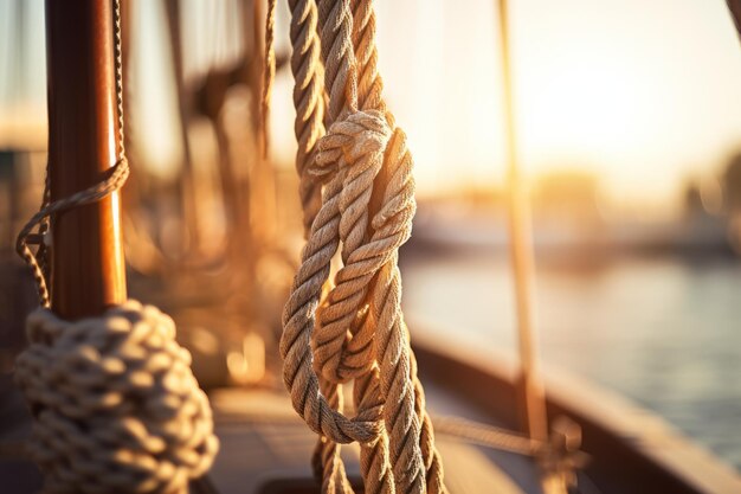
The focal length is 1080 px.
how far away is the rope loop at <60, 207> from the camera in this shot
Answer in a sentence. The estimated depth of the rope loop at <60, 207> from the camera is 100.7cm.
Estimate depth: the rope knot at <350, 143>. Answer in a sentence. The camera sees the rope knot at <350, 143> at a depth of 94.9cm.
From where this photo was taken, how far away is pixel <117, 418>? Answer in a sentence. The z-distance from the camera to pixel <117, 418> is 98.9cm.
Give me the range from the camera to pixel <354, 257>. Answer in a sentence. The range from the camera to pixel <354, 257> is 94.4cm.
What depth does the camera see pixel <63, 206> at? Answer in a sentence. Pixel <63, 206> appears at a camera distance of 100.6cm.
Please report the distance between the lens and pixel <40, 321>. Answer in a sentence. The depth of pixel <40, 321> is 102.3cm.
